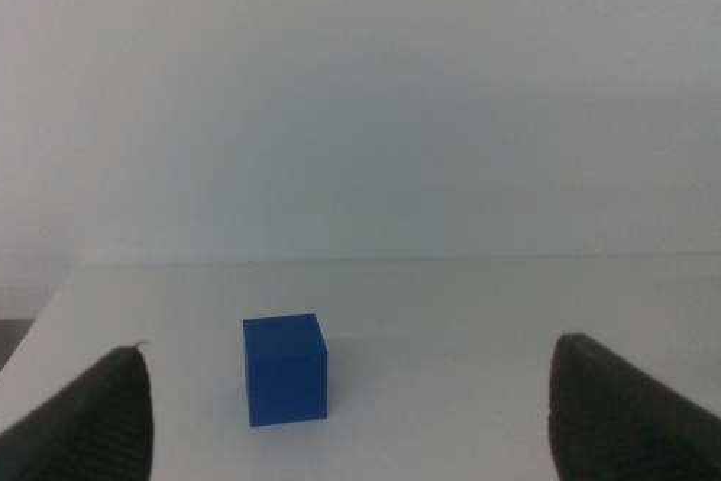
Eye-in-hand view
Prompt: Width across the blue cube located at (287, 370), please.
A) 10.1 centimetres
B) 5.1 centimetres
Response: B) 5.1 centimetres

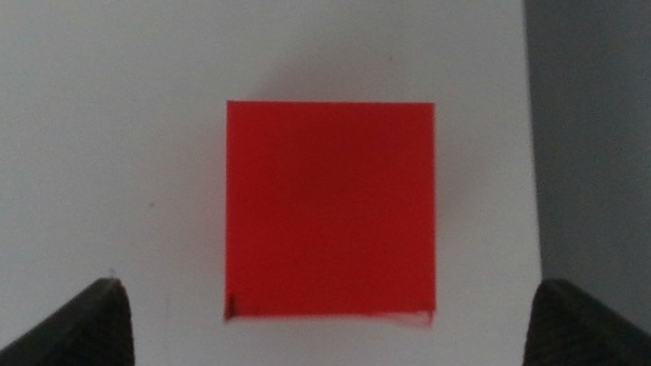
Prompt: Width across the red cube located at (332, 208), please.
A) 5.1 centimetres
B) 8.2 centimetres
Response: A) 5.1 centimetres

